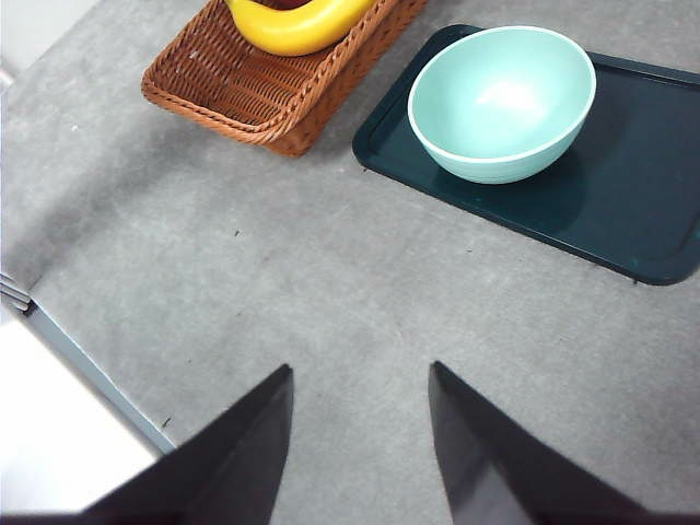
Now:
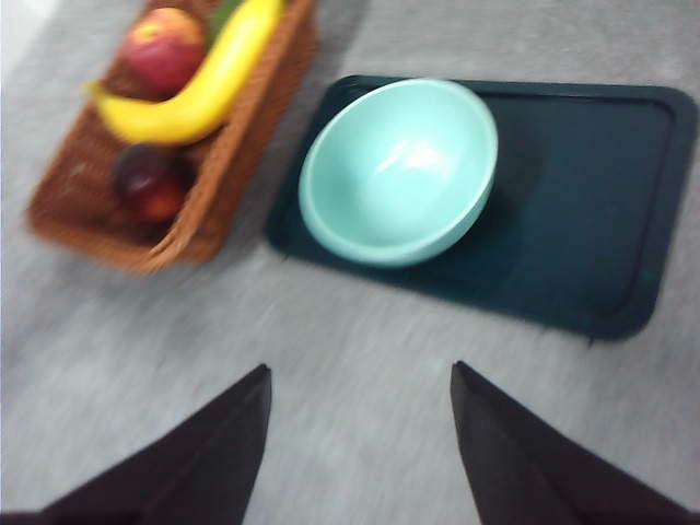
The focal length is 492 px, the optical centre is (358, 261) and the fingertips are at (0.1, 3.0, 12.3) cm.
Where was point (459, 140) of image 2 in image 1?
[559, 89]
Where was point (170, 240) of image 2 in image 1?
[273, 122]
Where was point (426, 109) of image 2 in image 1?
[532, 55]
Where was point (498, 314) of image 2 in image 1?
[555, 245]
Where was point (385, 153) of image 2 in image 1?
[485, 89]
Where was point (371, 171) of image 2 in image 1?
[466, 103]
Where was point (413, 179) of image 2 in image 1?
[504, 119]
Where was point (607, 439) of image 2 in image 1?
[632, 360]
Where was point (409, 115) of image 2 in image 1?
[515, 58]
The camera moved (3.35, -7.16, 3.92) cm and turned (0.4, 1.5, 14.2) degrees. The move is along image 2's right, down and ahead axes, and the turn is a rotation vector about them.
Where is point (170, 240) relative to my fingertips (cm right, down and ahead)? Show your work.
Match in image 1: (273, 122)
Lens distortion: small
Corrected for the turn = (273, 122) rotated by (-0.4, -1.5, -14.2) degrees = (229, 152)
Parallax in y = 152 - 240 = -88 px
Pixels from centre = 152 - 261 = -109 px
Depth = (focal length * move down - pixels from centre * move ahead) / parallax = (492 * (-7.16) - (-109) * 3.92) / (-88) = (-3522.72 - (-427.28)) / (-88) = -3095.44 / (-88) = 35.2 cm
Right of the camera = (x - centre x) * depth / focal length = (170 - 358) * 35.2 / 492 = -13.5 cm
Down from the camera = (y - centre y) * depth / focal length = (240 - 261) * 35.2 / 492 = -1.5 cm
Offset = (right, down, depth) - fingertips = (-13.5, -1.5, 35.2) - (0.1, 3.0, 12.3) = (-13.6, -4.5, 22.9) cm
Would closing now pinch that exact spot? no
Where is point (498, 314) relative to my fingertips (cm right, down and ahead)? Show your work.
Match in image 1: (555, 245)
Lens distortion: small
Corrected for the turn = (555, 245) rotated by (-0.4, -1.5, -14.2) degrees = (531, 203)
Parallax in y = 203 - 314 = -111 px
Pixels from centre = 203 - 261 = -58 px
Depth = (focal length * move down - pixels from centre * move ahead) / parallax = (492 * (-7.16) - (-58) * 3.92) / (-111) = (-3522.72 - (-227.36)) / (-111) = -3295.36 / (-111) = 29.7 cm
Right of the camera = (x - centre x) * depth / focal length = (498 - 358) * 29.7 / 492 = 8.5 cm
Down from the camera = (y - centre y) * depth / focal length = (314 - 261) * 29.7 / 492 = 3.2 cm
Offset = (right, down, depth) - fingertips = (8.5, 3.2, 29.7) - (0.1, 3.0, 12.3) = (8.4, 0.2, 17.4) cm
Would closing now pinch that exact spot? no
